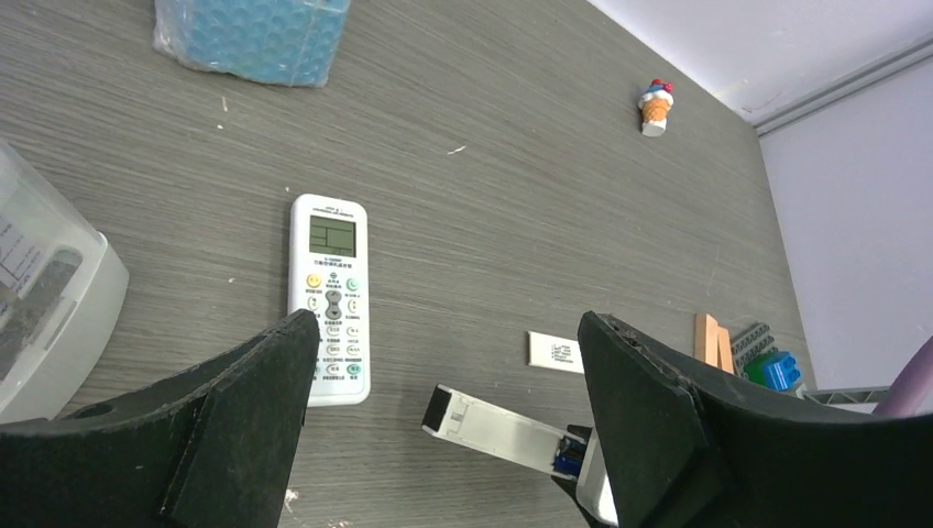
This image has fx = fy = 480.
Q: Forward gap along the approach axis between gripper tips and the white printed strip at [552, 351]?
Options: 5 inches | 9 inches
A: 5 inches
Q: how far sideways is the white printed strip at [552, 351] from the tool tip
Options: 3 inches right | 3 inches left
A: 3 inches right
